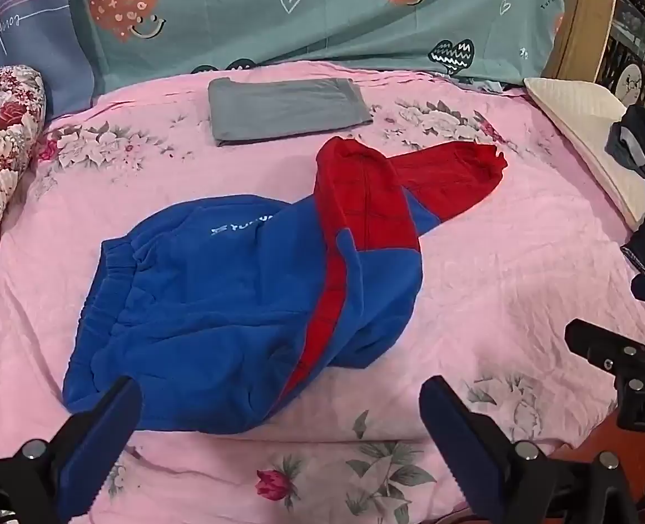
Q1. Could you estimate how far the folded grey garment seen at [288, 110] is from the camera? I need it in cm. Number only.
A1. 54

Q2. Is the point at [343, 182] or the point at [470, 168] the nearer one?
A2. point at [343, 182]

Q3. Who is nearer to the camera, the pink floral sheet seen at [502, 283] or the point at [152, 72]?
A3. pink floral sheet seen at [502, 283]

